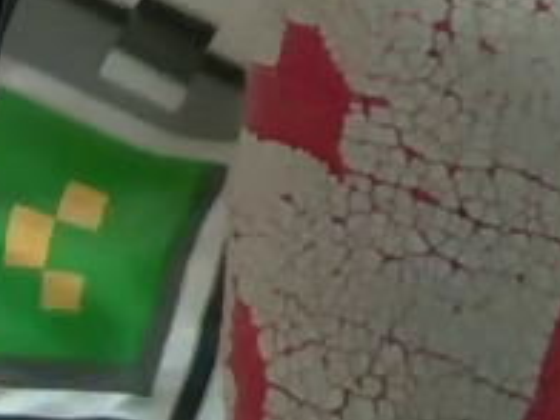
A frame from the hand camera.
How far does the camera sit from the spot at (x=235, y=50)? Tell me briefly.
Looks like 9.0in.
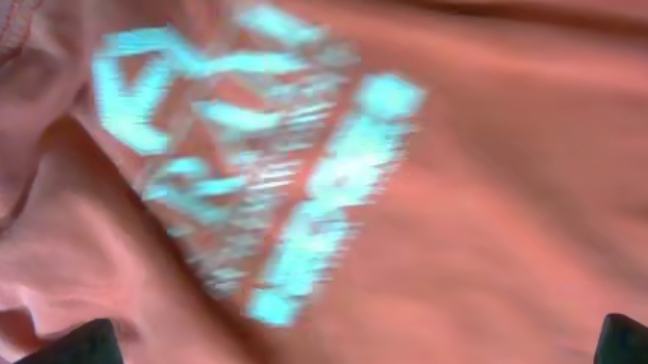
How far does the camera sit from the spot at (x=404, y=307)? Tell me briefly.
Looks like 7.2in.
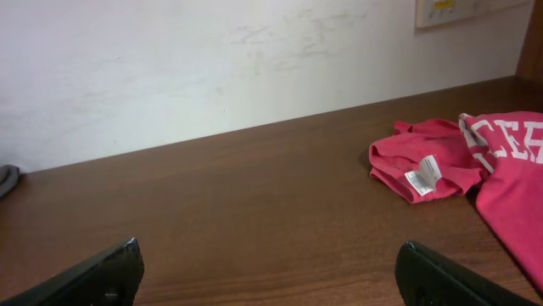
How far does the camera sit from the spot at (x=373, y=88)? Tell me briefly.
Looks like 23.8in.
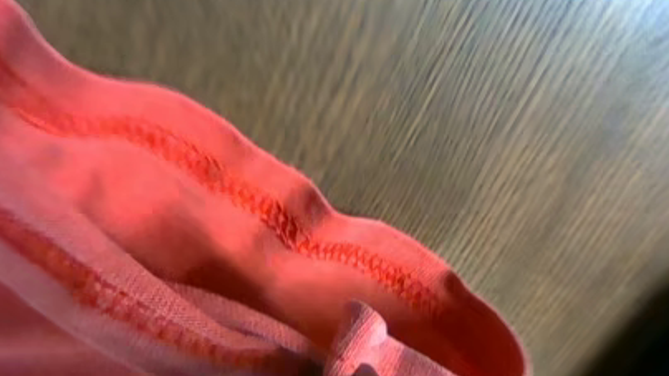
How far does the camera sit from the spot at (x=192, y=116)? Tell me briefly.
Looks like 4.3in.
